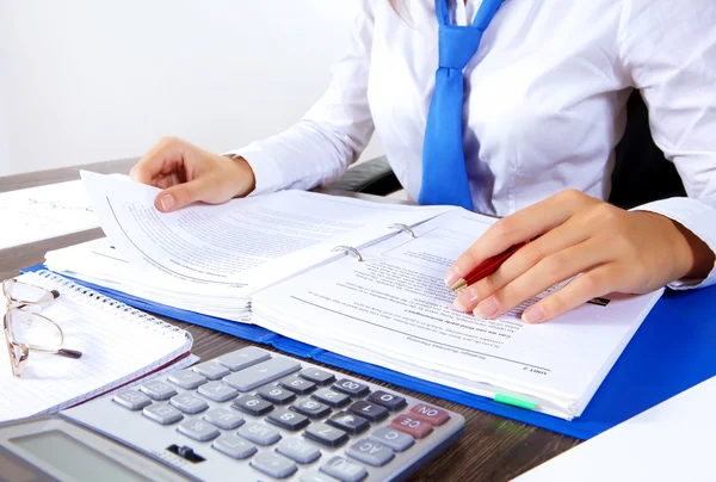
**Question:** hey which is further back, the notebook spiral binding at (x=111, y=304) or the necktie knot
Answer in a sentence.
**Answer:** Given the notebook spiral binding at (x=111, y=304) and the necktie knot, the farther one from the lens is the necktie knot.

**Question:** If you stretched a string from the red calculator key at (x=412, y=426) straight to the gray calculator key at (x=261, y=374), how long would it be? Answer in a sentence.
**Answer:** distance from the red calculator key at (x=412, y=426) to the gray calculator key at (x=261, y=374) is roughly 3 inches

